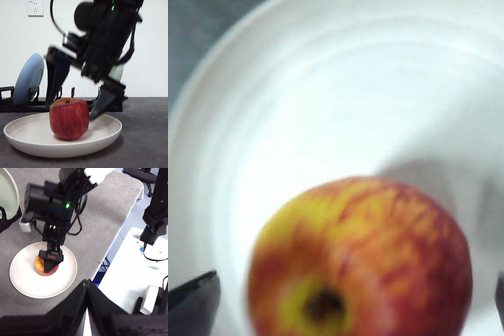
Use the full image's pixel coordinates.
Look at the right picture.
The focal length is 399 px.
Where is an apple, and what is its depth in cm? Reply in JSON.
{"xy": [360, 287], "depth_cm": 10.5}
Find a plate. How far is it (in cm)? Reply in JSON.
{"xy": [343, 99], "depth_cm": 16.9}
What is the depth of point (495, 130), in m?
0.148
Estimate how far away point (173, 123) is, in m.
0.173
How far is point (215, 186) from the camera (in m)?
0.190
